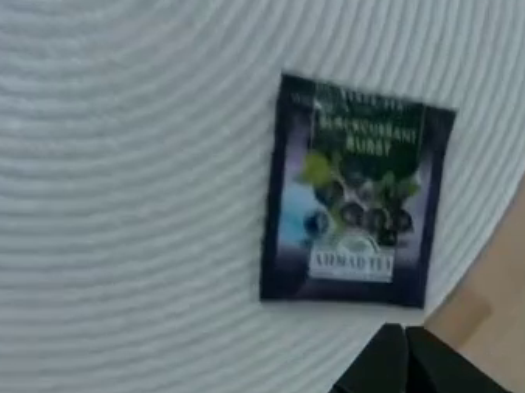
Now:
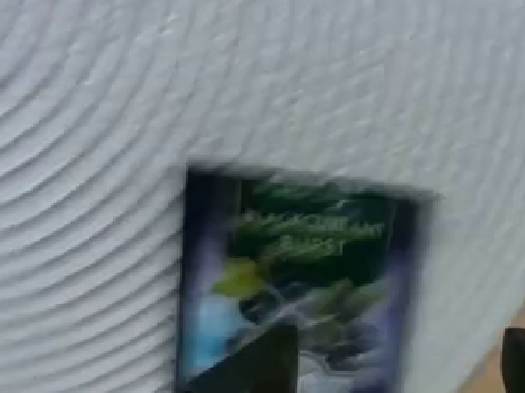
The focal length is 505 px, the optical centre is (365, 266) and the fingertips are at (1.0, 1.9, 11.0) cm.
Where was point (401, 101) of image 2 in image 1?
[427, 39]
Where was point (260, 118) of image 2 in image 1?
[331, 44]
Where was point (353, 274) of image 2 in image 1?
[395, 170]
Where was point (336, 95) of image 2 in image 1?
[384, 31]
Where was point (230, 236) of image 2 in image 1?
[310, 135]
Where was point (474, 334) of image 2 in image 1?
[477, 225]
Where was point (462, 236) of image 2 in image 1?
[468, 145]
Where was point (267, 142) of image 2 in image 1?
[337, 63]
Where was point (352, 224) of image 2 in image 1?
[394, 130]
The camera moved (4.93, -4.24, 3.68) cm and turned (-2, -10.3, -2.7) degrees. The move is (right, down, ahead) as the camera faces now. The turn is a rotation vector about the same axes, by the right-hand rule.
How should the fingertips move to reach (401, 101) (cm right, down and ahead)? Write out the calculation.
Same point in image 1: (427, 39)
Lens distortion: small
With the camera's turn undone = (427, 39) rotated by (2, 10.3, 2.7) degrees = (536, 13)
Shift in x = 536 - 401 = 135 px
Pixels from centre = 536 - 365 = 171 px
Depth = (focal length × move right - pixels from centre × move ahead) / shift = (505 × 4.93 - 171 × 3.68) / 135 = (2489.65 - 629.28) / 135 = 1860.37 / 135 = 13.8 cm
Right of the camera = (x - centre x) × depth / focal length = (401 - 365) × 13.8 / 505 = 1.0 cm
Down from the camera = (y - centre y) × depth / focal length = (101 - 266) × 13.8 / 505 = -4.5 cm
Offset = (right, down, depth) - fingertips = (1.0, -4.5, 13.8) - (1.0, 1.9, 11.0) = (0.0, -6.4, 2.8) cm
Would closing now pinch that exact spot? no
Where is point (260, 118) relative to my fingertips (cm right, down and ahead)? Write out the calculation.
Same point in image 1: (331, 44)
Lens distortion: small
With the camera's turn undone = (331, 44) rotated by (2, 10.3, 2.7) degrees = (433, 22)
Shift in x = 433 - 260 = 173 px
Pixels from centre = 433 - 365 = 68 px
Depth = (focal length × move right - pixels from centre × move ahead) / shift = (505 × 4.93 - 68 × 3.68) / 173 = (2489.65 - 250.24) / 173 = 2239.41 / 173 = 12.9 cm
Right of the camera = (x - centre x) × depth / focal length = (260 - 365) × 12.9 / 505 = -2.7 cm
Down from the camera = (y - centre y) × depth / focal length = (118 - 266) × 12.9 / 505 = -3.8 cm
Offset = (right, down, depth) - fingertips = (-2.7, -3.8, 12.9) - (1.0, 1.9, 11.0) = (-3.7, -5.7, 1.9) cm
Would closing now pinch that exact spot? no
